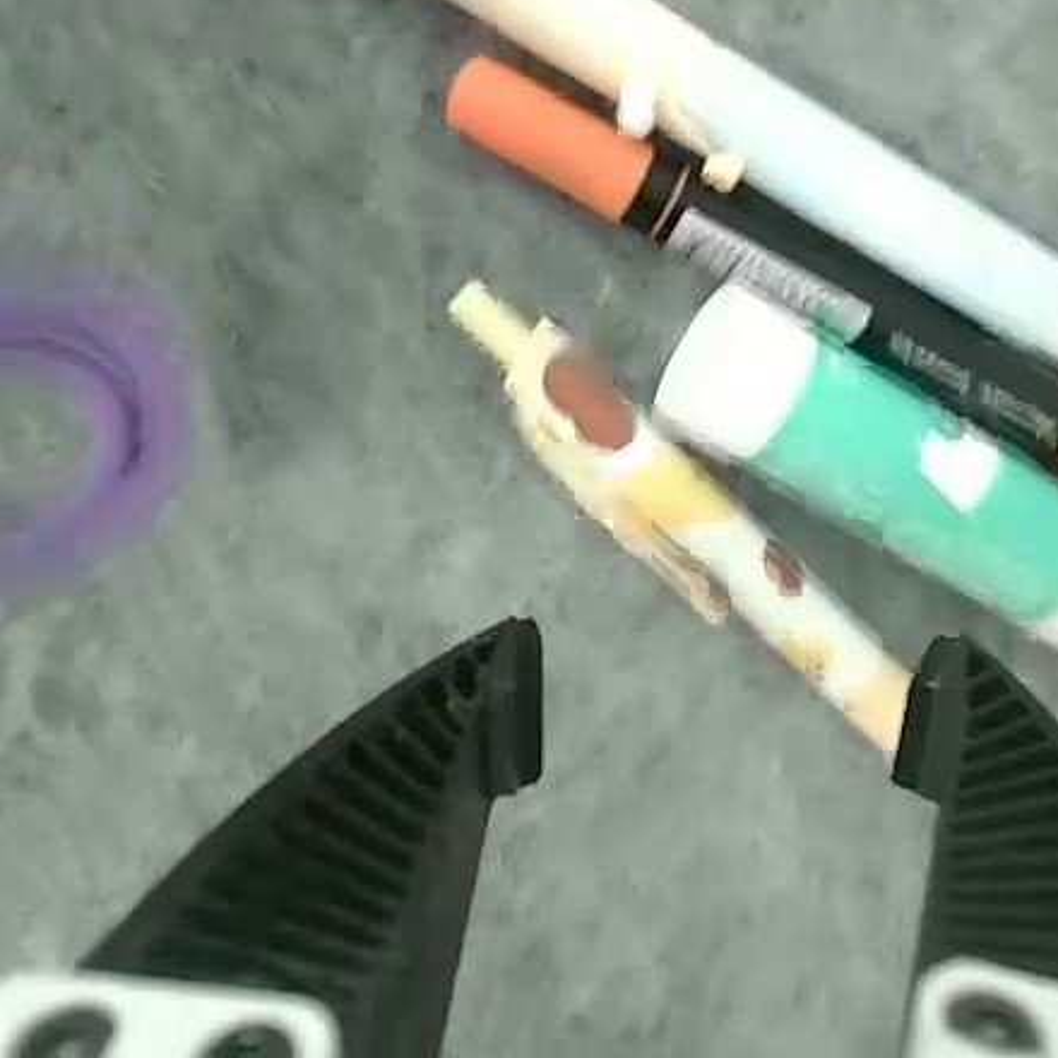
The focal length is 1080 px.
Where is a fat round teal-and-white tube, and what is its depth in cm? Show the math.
Position in the image: (926, 484)
Endpoints: (904, 562), (977, 434)
Size in the image = √((977 − 904)² + (562 − 434)²) = 147 px
Real size ≈ 2.0 cm
Depth = focal length × real size / size in the image = 1080 × 2.0 / 147 = 14.7 cm
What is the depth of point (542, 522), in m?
0.158
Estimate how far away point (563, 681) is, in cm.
16.4
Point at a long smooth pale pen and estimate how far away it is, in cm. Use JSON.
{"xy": [758, 133], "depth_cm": 13.9}
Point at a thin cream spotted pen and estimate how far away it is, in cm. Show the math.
Position in the image: (674, 508)
Endpoints: (642, 559), (718, 481)
Size in the image = √((718 − 642)² + (559 − 481)²) = 109 px
Real size ≈ 1.6 cm
Depth = focal length × real size / size in the image = 1080 × 1.6 / 109 = 15.9 cm
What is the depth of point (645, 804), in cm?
17.1
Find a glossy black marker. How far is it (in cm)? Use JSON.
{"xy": [878, 337], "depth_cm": 14.8}
